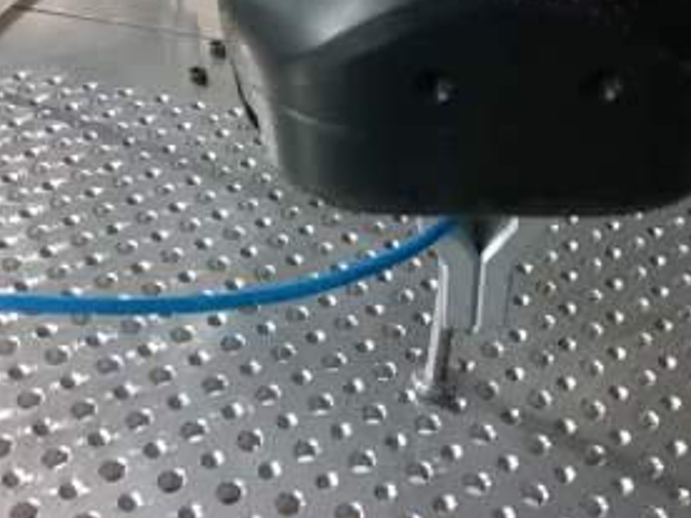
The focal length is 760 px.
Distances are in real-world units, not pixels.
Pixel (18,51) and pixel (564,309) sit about 34 cm from each other.
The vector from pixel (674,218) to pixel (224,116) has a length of 24 cm.
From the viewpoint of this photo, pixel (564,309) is 32 cm away.
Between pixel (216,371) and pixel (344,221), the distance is 10 cm.
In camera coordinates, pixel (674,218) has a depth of 36 cm.
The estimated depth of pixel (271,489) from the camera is 26 cm.
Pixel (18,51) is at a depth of 45 cm.
